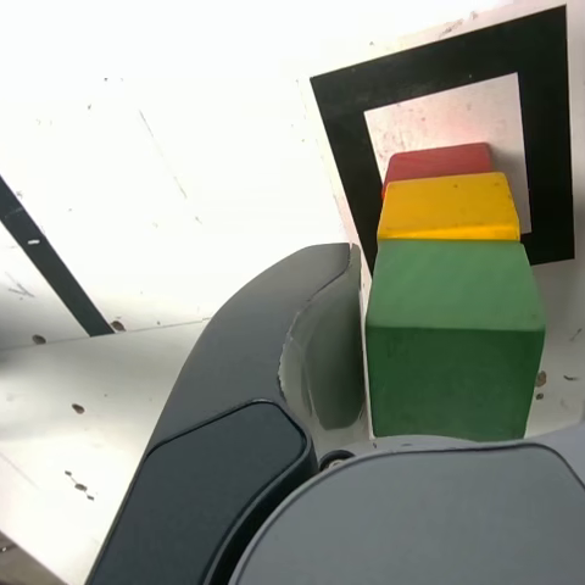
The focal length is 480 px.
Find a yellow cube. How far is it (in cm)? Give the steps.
Pixel: (462, 206)
Opposite edges: (383, 205), (513, 206)
Apparent span = sqrt((513 - 383)**2 + (206 - 205)**2) = 130 px
Physical span ~ 4.0 cm
Distance from the camera = focal length * physical span / apparent span = 480 * 4.0 / 130 = 14.8 cm
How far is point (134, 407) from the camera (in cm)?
33.9
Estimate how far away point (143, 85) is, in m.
0.203
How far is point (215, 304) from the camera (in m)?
0.270
